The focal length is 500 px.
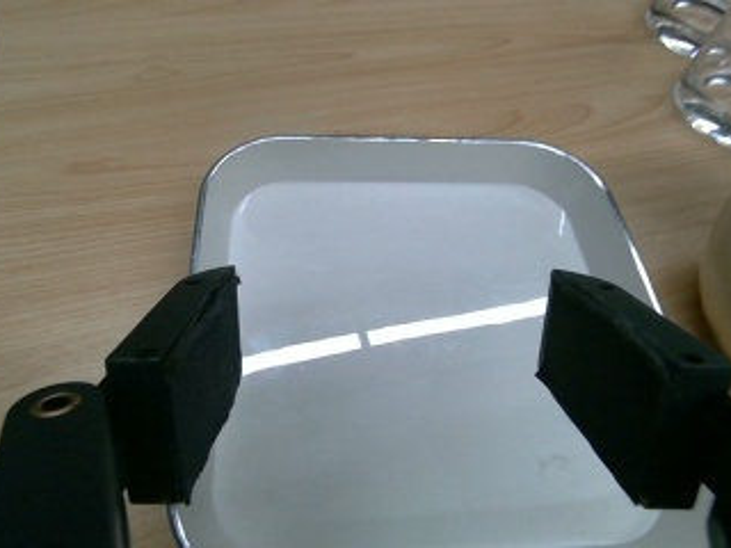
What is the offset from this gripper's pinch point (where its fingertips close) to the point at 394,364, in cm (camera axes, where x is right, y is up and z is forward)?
(0.5, -2.4, 5.9)

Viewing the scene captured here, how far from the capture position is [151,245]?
19.0cm

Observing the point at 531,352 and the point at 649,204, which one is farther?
the point at 649,204

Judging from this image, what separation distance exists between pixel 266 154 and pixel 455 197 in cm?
8.2

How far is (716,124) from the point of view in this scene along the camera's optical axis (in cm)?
26.8

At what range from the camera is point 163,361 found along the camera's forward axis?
0.218ft

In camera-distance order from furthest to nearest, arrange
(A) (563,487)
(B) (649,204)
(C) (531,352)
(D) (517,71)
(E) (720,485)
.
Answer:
1. (D) (517,71)
2. (B) (649,204)
3. (C) (531,352)
4. (A) (563,487)
5. (E) (720,485)

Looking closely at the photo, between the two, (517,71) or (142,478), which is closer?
(142,478)

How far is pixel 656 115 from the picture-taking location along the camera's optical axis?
27.6 centimetres

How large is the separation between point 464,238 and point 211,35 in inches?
7.00

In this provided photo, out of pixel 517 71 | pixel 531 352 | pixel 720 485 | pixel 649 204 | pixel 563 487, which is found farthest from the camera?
pixel 517 71

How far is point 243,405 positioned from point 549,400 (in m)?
0.104

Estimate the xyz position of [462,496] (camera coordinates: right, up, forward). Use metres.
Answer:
(0.030, -0.069, 0.154)

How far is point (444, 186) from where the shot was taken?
216 mm

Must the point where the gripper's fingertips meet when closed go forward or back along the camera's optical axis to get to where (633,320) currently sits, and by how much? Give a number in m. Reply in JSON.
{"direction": "back", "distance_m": 0.032}

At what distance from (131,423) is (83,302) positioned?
0.127 metres

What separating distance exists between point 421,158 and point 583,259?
0.249 feet

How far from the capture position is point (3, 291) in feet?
0.563

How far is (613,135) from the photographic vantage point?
262 mm

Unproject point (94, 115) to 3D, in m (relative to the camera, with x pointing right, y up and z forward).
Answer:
(-0.125, 0.073, 0.221)

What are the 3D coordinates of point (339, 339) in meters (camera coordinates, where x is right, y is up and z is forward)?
(-0.010, -0.023, 0.175)

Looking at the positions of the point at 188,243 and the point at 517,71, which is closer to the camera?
the point at 188,243

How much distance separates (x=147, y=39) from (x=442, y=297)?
205mm

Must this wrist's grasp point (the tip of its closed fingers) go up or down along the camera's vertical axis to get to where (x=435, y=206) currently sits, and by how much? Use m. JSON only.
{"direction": "up", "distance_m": 0.036}

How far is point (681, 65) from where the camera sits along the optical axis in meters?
0.305

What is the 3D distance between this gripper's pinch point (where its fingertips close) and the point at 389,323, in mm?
68

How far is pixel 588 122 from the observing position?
0.265 metres
